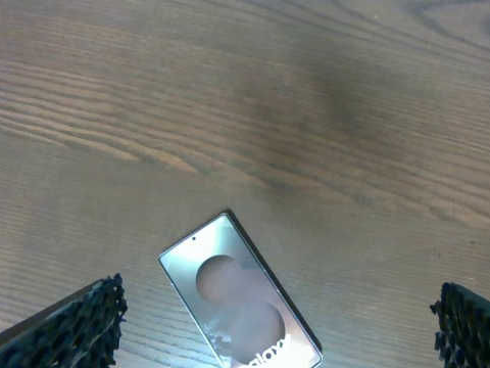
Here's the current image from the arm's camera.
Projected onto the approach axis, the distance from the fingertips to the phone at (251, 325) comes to 14 centimeters.
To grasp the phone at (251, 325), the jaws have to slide left.
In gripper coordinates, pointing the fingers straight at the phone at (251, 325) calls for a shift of 3 centimeters left and 18 centimeters down.
